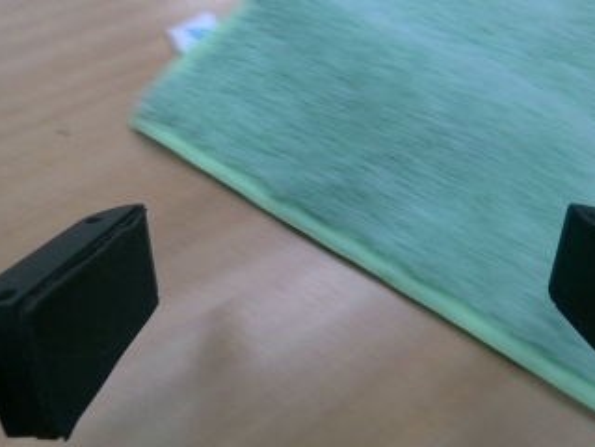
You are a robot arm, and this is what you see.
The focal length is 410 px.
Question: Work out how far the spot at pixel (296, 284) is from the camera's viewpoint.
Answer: 5.1 in

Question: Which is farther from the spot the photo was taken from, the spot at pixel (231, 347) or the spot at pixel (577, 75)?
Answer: the spot at pixel (577, 75)

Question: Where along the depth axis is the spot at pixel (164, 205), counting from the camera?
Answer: 5.7 in

